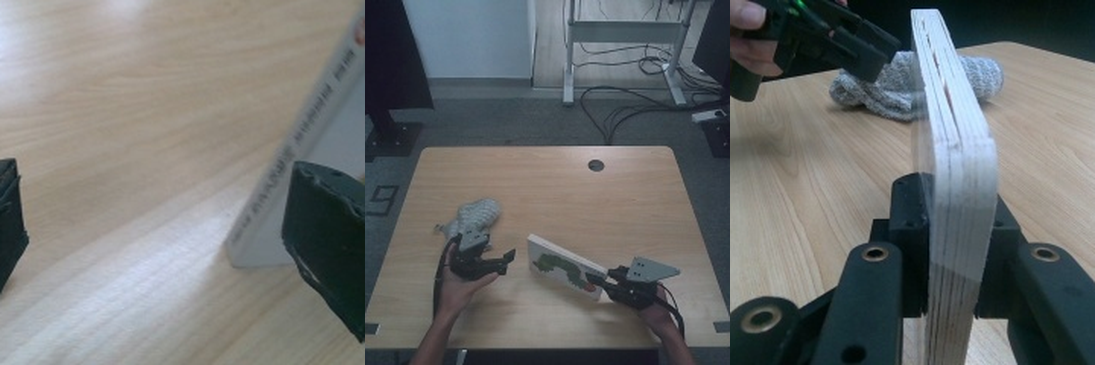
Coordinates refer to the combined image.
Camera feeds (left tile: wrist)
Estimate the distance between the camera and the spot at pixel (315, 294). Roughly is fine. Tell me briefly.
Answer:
Maybe 188 millimetres.
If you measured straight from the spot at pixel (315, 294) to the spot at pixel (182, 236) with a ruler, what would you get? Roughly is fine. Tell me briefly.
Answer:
Looks like 69 millimetres.
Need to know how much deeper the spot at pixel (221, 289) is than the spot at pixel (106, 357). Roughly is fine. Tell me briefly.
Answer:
Estimated 30 millimetres.
